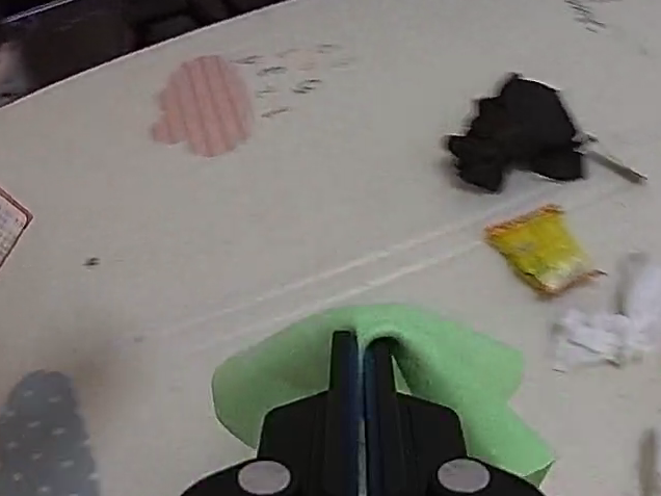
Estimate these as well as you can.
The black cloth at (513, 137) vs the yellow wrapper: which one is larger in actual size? black cloth
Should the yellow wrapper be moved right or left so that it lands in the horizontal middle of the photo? left
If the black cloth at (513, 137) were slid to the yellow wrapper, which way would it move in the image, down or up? down
